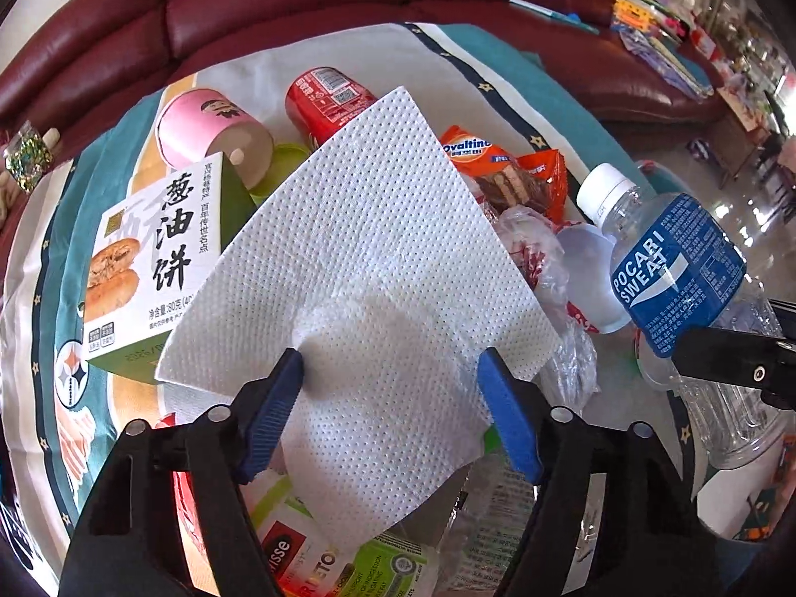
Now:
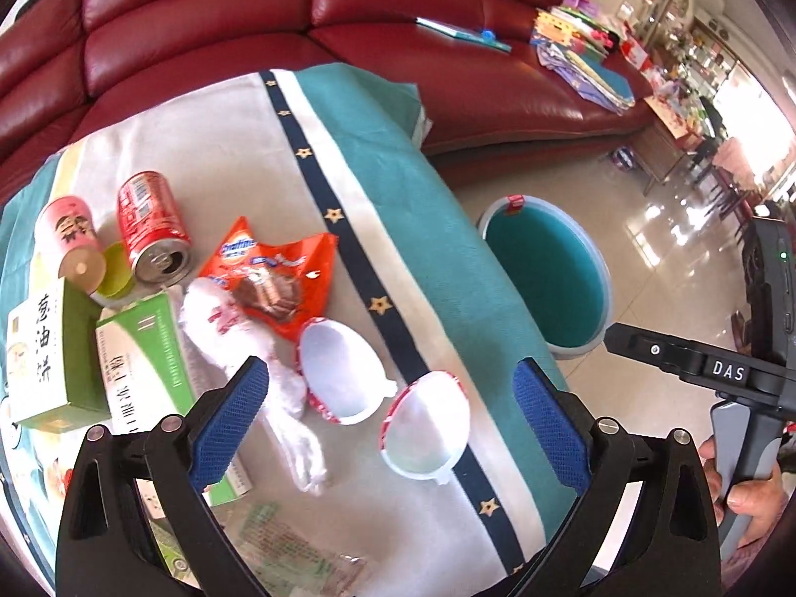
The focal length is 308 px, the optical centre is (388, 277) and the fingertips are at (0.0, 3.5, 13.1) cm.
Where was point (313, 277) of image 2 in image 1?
[555, 184]
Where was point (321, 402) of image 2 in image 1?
[578, 310]
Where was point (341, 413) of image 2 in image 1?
[598, 322]
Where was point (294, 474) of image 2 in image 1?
[563, 387]
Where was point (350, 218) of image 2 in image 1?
[551, 146]
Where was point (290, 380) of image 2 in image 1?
[561, 279]
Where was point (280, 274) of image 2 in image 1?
[528, 176]
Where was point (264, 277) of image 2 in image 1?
[510, 175]
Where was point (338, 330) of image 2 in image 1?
[594, 235]
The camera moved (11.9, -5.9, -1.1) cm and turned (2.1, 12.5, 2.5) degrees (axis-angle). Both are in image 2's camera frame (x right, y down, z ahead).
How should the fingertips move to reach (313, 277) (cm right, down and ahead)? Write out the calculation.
Same point in image 1: (555, 184)
Lens distortion: too large to triangulate
Depth by eye: about 20.6 cm
Right of the camera = (x - centre x) * depth / focal length = (313 - 388) * 20.6 / 308 = -5.0 cm
Down from the camera = (y - centre y) * depth / focal length = (277 - 277) * 20.6 / 308 = 0.0 cm
Offset = (right, down, depth) - fingertips = (-5.0, 0.0, 20.6) - (0.0, 3.5, 13.1) = (-5.0, -3.5, 7.5) cm
Between the fingers? no
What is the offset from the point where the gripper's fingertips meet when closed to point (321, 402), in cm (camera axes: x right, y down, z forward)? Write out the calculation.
Same point in image 1: (578, 310)
Lens distortion: too large to triangulate
Depth by eye: about 18.2 cm
Right of the camera: about -4.2 cm
Down from the camera: about 8.0 cm
Offset = (right, down, depth) - fingertips = (-4.2, 8.0, 18.2) - (0.0, 3.5, 13.1) = (-4.2, 4.5, 5.1) cm
Between the fingers? no
